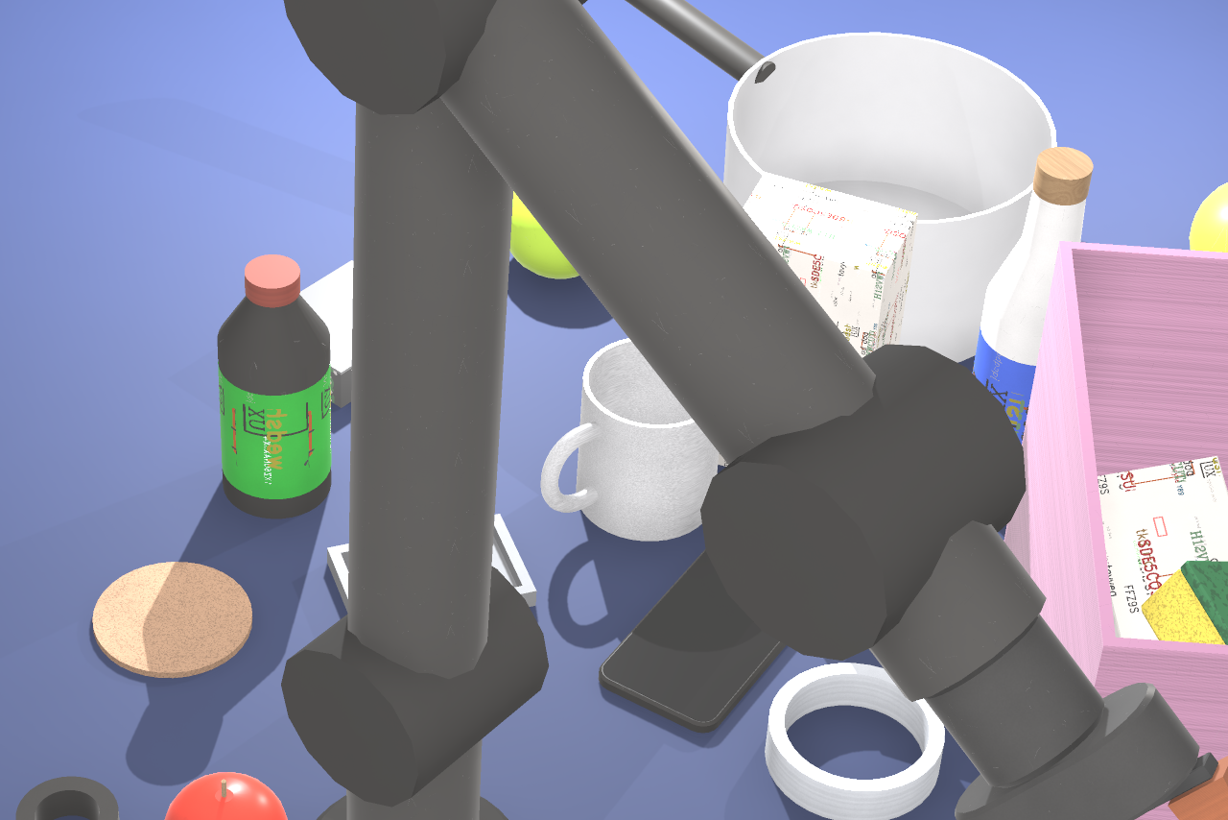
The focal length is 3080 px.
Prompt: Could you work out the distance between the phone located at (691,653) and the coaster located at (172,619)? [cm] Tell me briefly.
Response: It's about 28 centimeters.

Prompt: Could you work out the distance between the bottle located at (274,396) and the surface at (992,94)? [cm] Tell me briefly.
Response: It's about 53 centimeters.

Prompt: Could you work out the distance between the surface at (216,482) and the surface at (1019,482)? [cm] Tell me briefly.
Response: It's about 71 centimeters.

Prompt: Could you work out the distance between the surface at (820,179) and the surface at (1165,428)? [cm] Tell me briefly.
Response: It's about 40 centimeters.

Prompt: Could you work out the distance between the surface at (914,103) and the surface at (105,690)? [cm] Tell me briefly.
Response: It's about 67 centimeters.

